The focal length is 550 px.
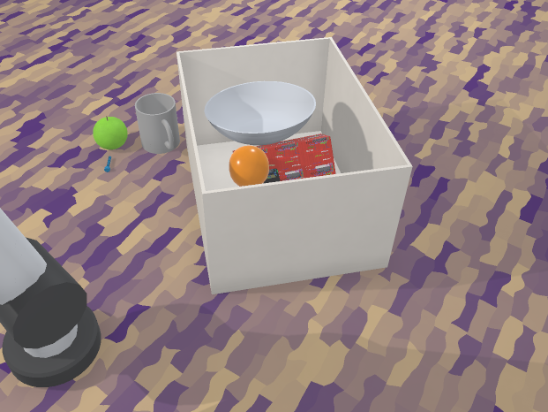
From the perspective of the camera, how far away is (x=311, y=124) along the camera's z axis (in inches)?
47.14

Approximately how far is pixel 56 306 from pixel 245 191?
0.936ft

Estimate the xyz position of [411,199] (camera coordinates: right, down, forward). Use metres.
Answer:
(0.263, -0.013, 1.064)

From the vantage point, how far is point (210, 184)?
3.544ft

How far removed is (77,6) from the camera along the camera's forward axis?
5.466 feet

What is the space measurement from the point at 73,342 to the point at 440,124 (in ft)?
2.929

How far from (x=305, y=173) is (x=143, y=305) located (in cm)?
33.5

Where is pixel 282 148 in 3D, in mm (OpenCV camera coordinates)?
(14, -92, 879)

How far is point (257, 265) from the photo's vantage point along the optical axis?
864 millimetres

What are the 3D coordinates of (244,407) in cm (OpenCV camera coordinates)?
(-4.0, 27.5, 75.3)

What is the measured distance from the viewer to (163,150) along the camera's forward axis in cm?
114.9

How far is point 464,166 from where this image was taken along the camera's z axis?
1.139 metres

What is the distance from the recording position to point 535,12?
1673 mm

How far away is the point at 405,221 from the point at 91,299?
567 mm

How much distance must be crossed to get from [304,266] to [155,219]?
11.85 inches

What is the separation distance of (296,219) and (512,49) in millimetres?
1024

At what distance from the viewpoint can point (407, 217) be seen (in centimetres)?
102.7

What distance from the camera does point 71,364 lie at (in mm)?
755
